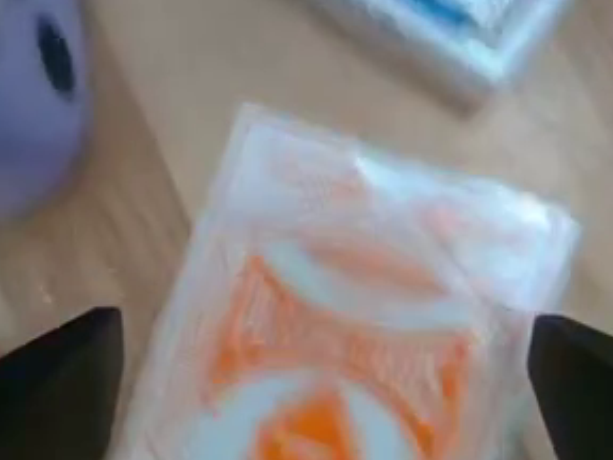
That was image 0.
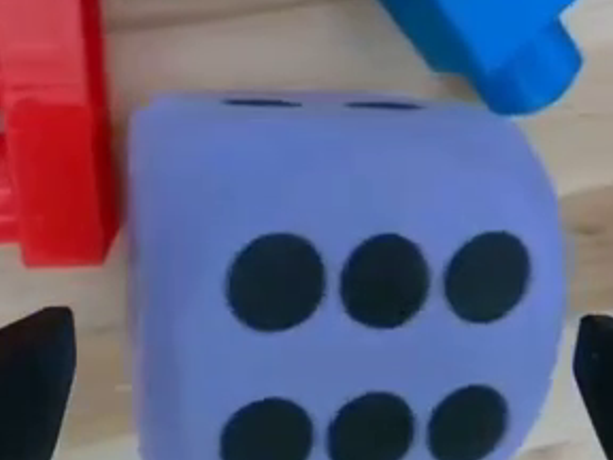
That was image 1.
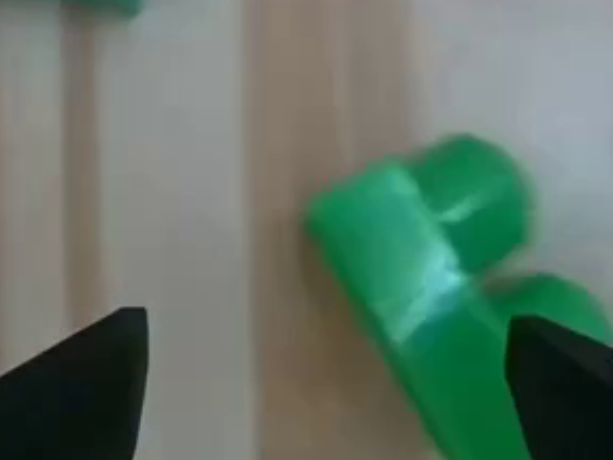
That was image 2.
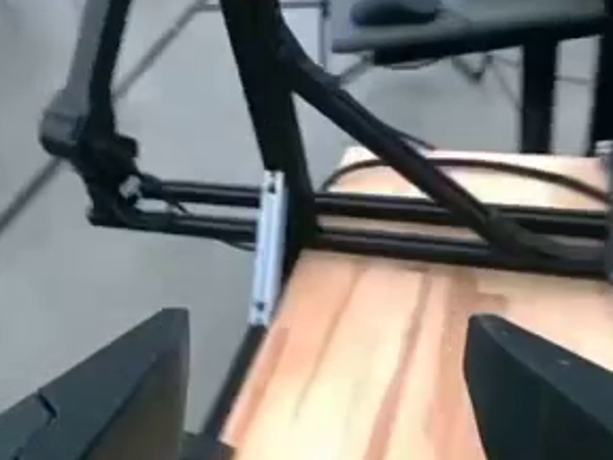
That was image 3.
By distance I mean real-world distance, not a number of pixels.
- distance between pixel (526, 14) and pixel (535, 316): 17.8 inches
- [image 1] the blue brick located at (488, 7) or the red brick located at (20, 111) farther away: the blue brick
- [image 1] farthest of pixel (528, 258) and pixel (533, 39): pixel (533, 39)
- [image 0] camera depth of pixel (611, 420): 3.5 inches
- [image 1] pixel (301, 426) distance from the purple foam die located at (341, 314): 0.8 inches
